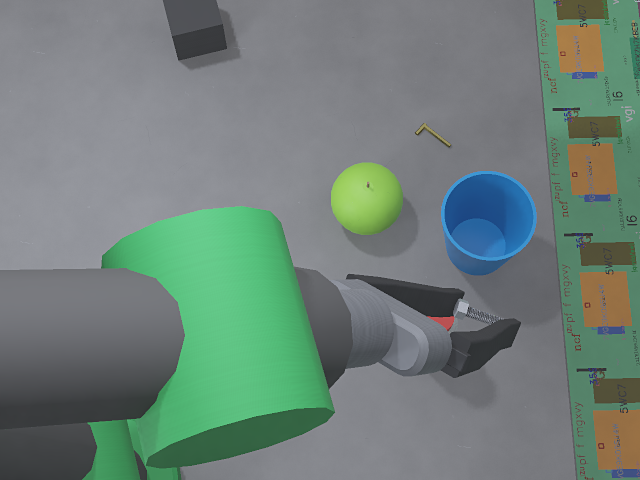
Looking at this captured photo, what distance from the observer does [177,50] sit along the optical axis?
1.181m

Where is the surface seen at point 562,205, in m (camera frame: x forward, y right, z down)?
(1.897, 0.396, -0.056)

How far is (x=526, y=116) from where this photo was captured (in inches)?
46.39

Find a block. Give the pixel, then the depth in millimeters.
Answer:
(195,27), 1155 millimeters

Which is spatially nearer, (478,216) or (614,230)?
(478,216)

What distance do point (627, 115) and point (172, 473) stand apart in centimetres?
119.5

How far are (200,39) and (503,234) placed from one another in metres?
0.361

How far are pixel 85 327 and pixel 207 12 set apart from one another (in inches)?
27.33

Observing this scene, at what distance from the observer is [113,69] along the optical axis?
1.199m

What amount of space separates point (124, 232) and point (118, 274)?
0.599 meters

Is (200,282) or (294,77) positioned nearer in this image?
(200,282)

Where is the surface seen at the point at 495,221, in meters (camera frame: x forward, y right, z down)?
(1.132, 0.171, -0.018)

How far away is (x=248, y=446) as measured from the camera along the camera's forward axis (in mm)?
597

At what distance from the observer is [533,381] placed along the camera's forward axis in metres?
1.091

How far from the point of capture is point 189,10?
116.1 centimetres

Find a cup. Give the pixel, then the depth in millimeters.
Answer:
(486, 221), 1138 millimeters

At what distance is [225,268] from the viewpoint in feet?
1.810

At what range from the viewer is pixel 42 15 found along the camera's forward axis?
1220 millimetres

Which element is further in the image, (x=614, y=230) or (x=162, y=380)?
(x=614, y=230)
